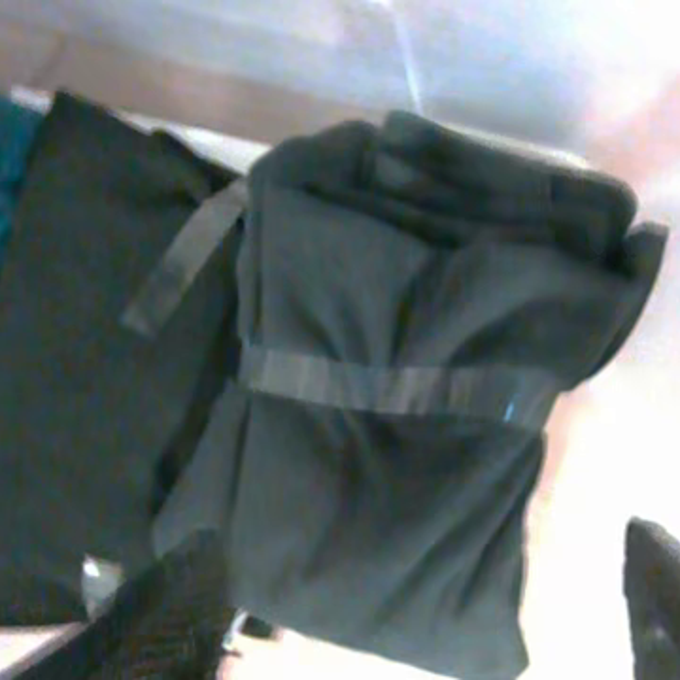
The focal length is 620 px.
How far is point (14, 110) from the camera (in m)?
0.213
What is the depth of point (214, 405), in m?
0.200
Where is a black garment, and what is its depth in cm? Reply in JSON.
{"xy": [74, 422], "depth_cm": 20.0}
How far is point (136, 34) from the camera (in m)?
0.237
